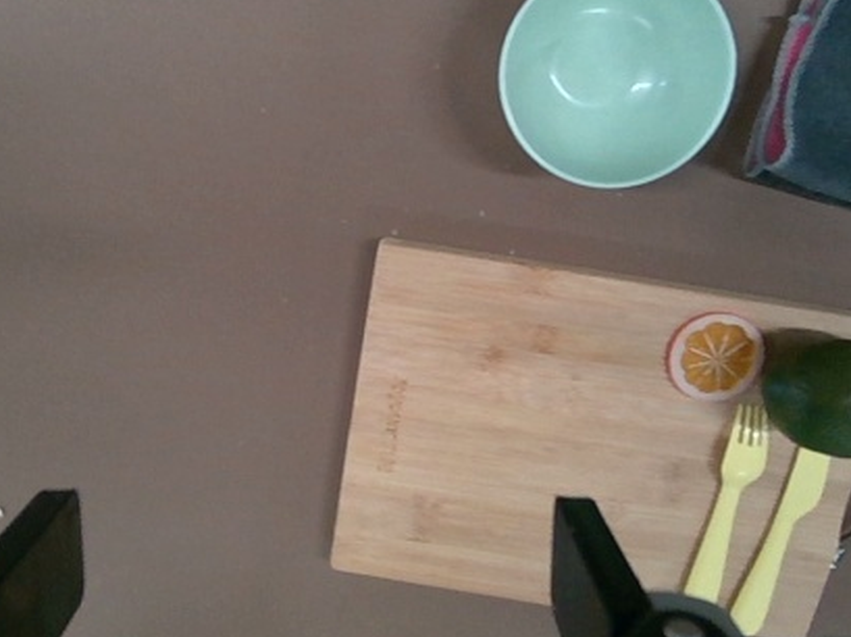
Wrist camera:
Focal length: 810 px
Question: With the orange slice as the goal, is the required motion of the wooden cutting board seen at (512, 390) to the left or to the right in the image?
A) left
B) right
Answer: B

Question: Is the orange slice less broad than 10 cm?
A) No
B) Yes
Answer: B

